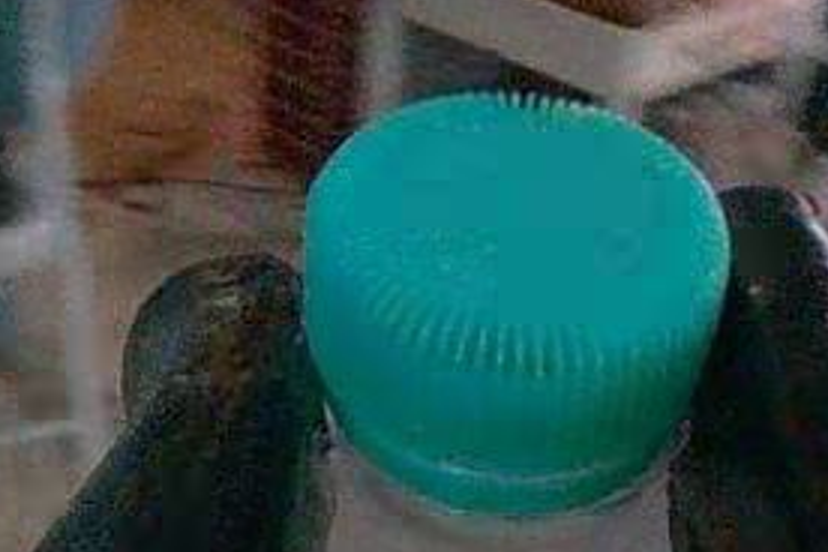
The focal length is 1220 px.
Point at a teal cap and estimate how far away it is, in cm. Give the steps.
Position in the image: (517, 259)
Edges: (307, 306), (718, 306)
Apparent size = 718 - 307 = 411 px
Actual size ≈ 2.8 cm
Distance from the camera = focal length × actual size / apparent size = 1220 × 2.8 / 411 = 8.3 cm
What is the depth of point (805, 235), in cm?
8.9
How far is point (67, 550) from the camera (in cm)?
6.7
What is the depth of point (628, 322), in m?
0.08
